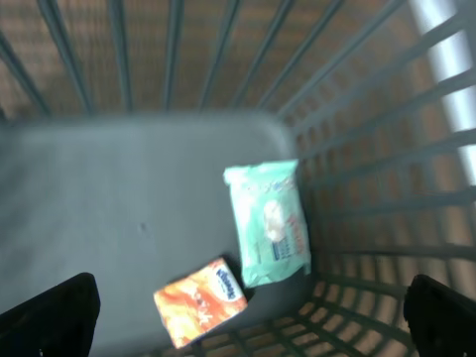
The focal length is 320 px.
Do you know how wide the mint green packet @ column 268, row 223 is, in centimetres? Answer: 7.8 cm.
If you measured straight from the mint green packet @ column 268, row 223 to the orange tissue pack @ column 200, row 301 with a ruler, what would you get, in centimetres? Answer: 10.2 cm.
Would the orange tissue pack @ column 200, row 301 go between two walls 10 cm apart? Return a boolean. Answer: True
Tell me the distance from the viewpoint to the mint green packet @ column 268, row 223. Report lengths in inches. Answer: 13.4 in.
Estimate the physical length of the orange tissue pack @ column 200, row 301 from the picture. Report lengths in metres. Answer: 0.080 m.
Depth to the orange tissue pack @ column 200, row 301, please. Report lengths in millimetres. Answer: 304 mm.
